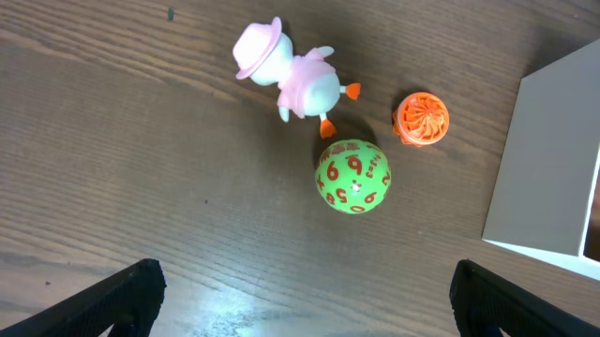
How wide is the orange toy at 422,118 from the gripper's point of view (centimeters)?
~5.3 cm.
Looking at the green ball, how wide is it (centimeters)?
~6.3 cm.
